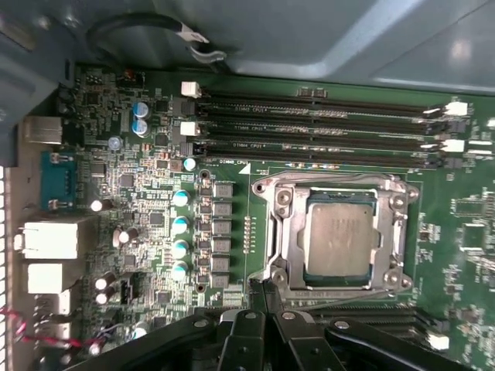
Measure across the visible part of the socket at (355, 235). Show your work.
Physical span ~ 8.4 cm
Opposite edges: (268, 235), (404, 235)
Span in pixels = 404 - 268 = 136 px
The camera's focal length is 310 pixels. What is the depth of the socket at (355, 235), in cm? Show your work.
Depth = focal length * physical span / span in pixels = 310 * 8.4 / 136 = 19.1 cm
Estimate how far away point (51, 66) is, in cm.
11.7
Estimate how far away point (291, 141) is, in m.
0.179
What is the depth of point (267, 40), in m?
0.143
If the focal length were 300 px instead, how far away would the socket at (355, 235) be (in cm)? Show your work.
Depth = focal length * physical span / span in pixels = 300 * 8.4 / 136 = 18.5 cm
